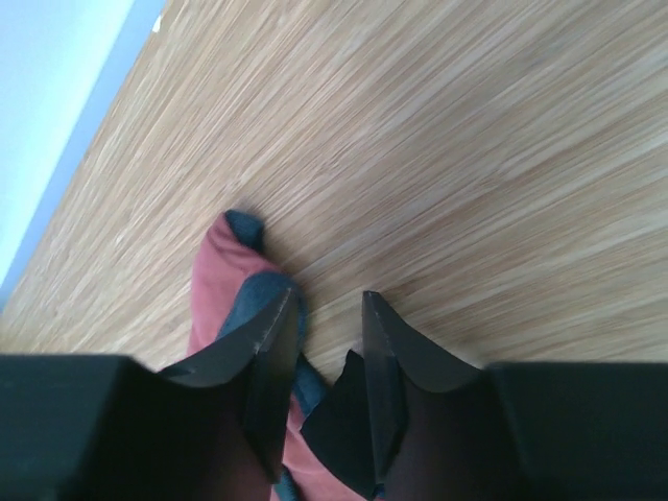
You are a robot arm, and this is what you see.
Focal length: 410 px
Operator: Can you tell me which is farther away, the point at (427, 31) or the point at (620, 103)?
Robot: the point at (427, 31)
Operator: Tell me how far into the scene the point at (121, 77) sits, measured from the camera.
Robot: 21.0 centimetres
Operator: Report the depth value at the point at (397, 185).
Robot: 13.6 centimetres
Operator: How far from the point at (121, 77) is the point at (427, 31)?
Robot: 16.7 centimetres
Operator: For this image, determine the depth of the point at (533, 212).
Robot: 11.4 centimetres
Operator: Looking at this photo, what's the depth of the point at (620, 261)?
Robot: 10.4 centimetres
